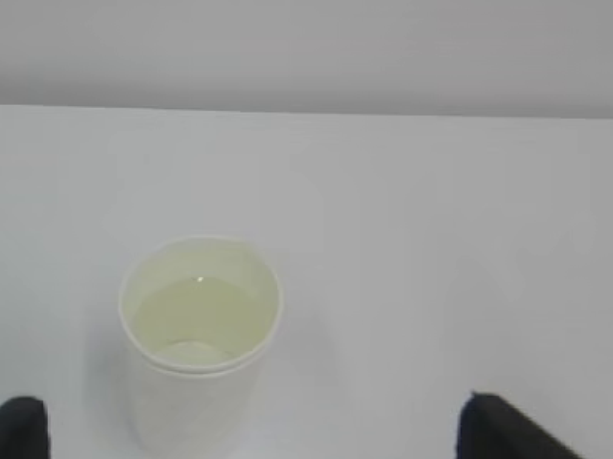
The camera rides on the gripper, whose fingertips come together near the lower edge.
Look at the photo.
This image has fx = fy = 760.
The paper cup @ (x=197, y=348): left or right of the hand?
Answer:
To line up with the paper cup @ (x=197, y=348), the gripper must shift left.
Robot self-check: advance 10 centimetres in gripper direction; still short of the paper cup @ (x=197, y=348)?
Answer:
Yes.
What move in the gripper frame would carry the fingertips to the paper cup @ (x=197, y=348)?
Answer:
In gripper coordinates, the offset from the fingertips to the paper cup @ (x=197, y=348) is 2.4 centimetres to the left, 10.2 centimetres down and 22.4 centimetres forward.
